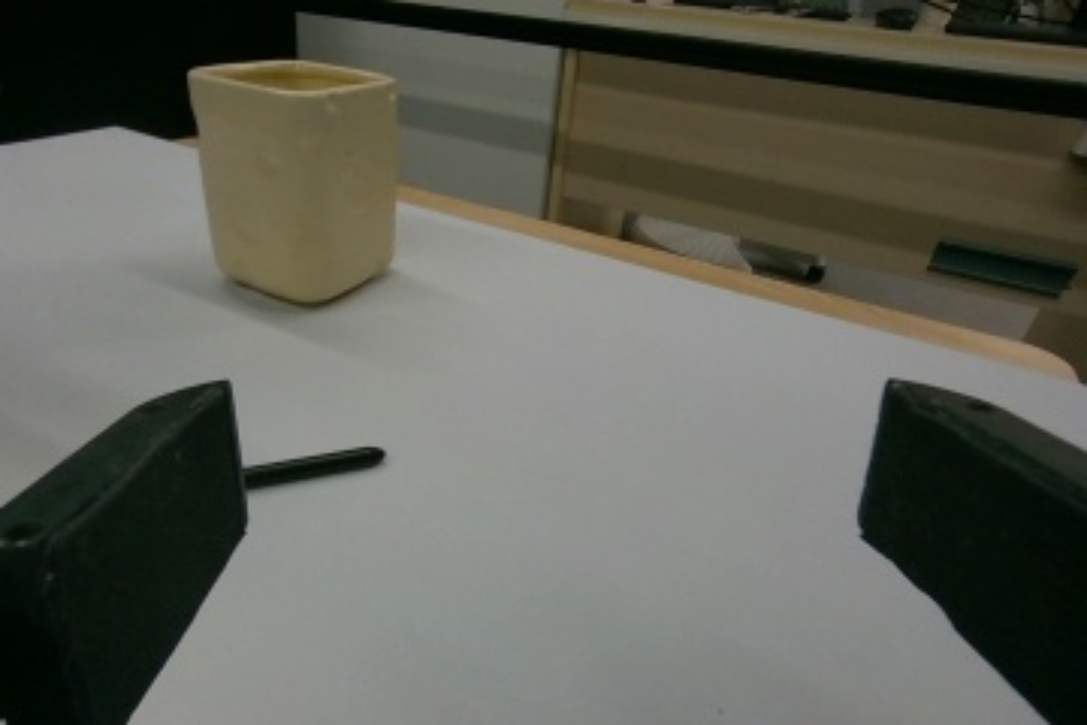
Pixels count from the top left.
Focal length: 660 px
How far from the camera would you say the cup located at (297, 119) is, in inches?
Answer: around 11.5 in
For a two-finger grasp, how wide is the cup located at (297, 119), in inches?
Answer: around 3.9 in
